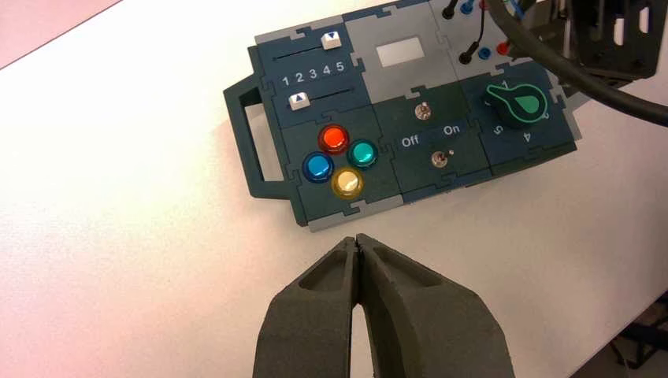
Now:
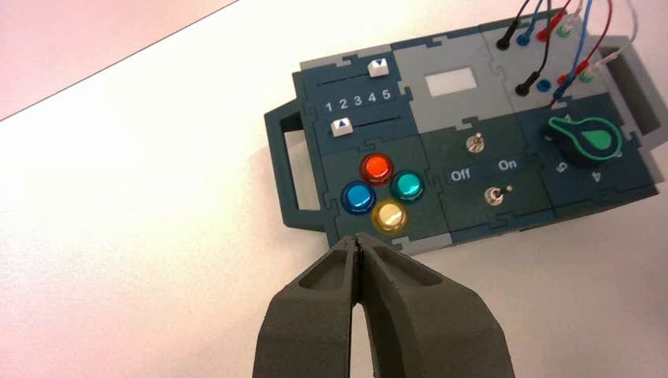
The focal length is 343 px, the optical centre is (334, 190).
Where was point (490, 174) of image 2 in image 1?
[436, 139]
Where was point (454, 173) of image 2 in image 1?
[405, 140]
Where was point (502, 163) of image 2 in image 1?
[446, 128]
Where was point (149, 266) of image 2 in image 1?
[123, 242]
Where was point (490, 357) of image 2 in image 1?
on the gripper
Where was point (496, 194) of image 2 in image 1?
[441, 158]
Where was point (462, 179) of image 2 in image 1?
[412, 145]
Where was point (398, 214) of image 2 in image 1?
[354, 180]
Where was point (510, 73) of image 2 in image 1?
[454, 42]
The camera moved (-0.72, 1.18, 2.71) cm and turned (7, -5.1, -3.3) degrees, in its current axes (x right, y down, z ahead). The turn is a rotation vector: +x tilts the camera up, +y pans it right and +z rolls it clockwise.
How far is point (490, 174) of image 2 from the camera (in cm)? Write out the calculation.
Same point in image 1: (436, 139)
Lens distortion: small
With the camera's turn undone = (436, 139) rotated by (-7, 5.1, 3.3) degrees = (471, 187)
Disparity in x = 471 - 490 = -19 px
Pixels from centre = 471 - 334 = 137 px
Depth = (focal length · move right - pixels from centre · move ahead) / disparity = (343 · (-0.72) - 137 · 2.71) / (-19) = (-246.96 - 371.27) / (-19) = -618.23 / (-19) = 32.5 cm
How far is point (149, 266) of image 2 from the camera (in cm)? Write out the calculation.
Same point in image 1: (123, 242)
Lens distortion: small
With the camera's turn undone = (123, 242) rotated by (-7, 5.1, 3.3) degrees = (155, 271)
Disparity in x = 155 - 149 = 6 px, too small to triangulate
Estimated depth ≈ 40.2 cm
